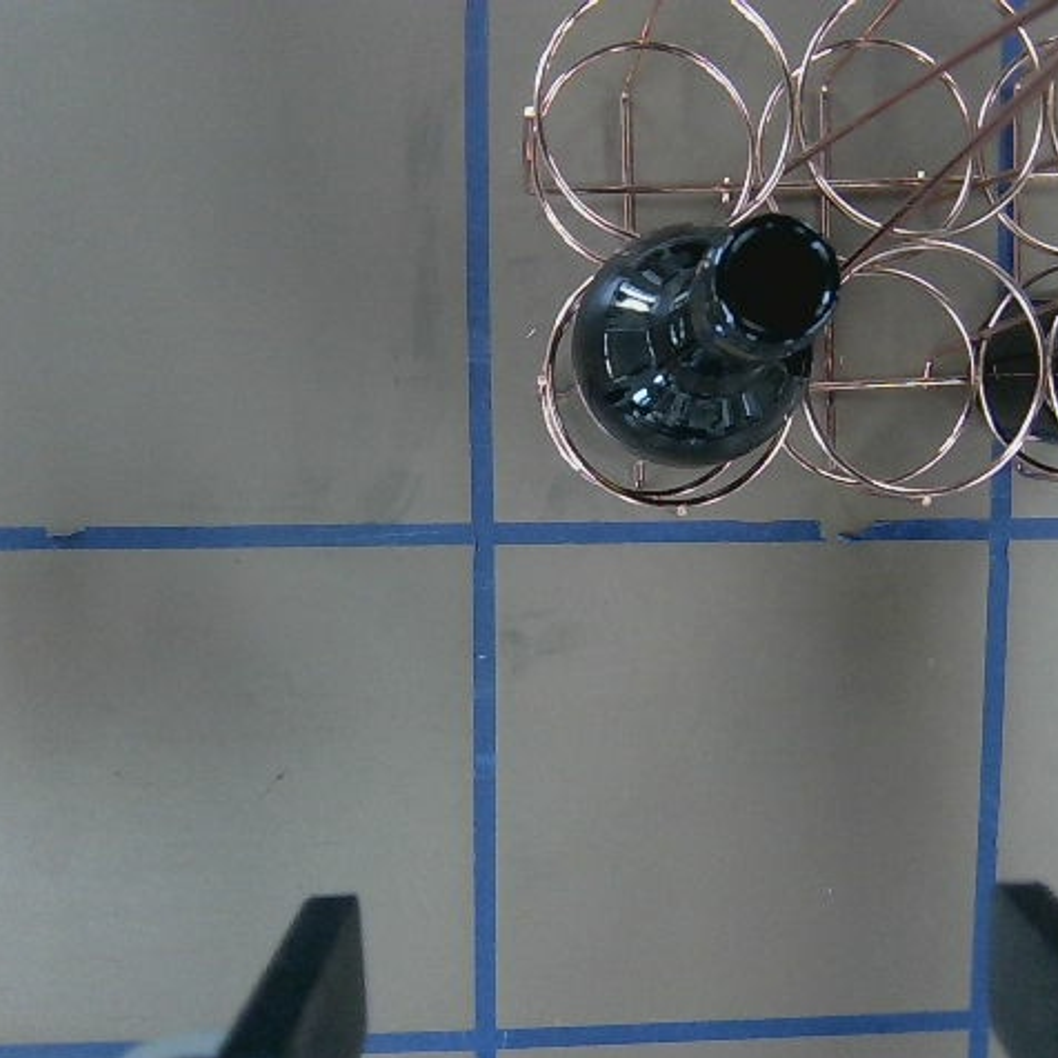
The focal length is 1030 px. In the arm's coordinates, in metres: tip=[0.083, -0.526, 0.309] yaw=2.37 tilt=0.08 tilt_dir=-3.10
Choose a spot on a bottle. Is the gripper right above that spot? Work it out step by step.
Bottle: pixel (703, 316)
Where the gripper would land: (585, 638)
Gap right in the picture: about 0.016 m
Gap up in the picture: about 0.102 m
Picture right, in the arm's axes = (cos(yaw), sin(yaw)) = (cos(2.37), sin(2.37)) = (-0.717, 0.697)
Picture up, in the arm's axes = (-sin(yaw), cos(yaw)) = (-0.697, -0.717)
Move = gap right * picture right + gap up * picture up = 0.016 * (-0.717, 0.697) + 0.102 * (-0.697, -0.717) = (-0.083, -0.062) m
New position = tip + move = (0.083, -0.526) + (-0.083, -0.062) = (0.000, -0.588) m
Length of the move = sqrt((-0.083)^2 + (-0.062)^2) = 0.104 m
Lined up (within 0.02 m)? 0.104 >= 0.02, so no
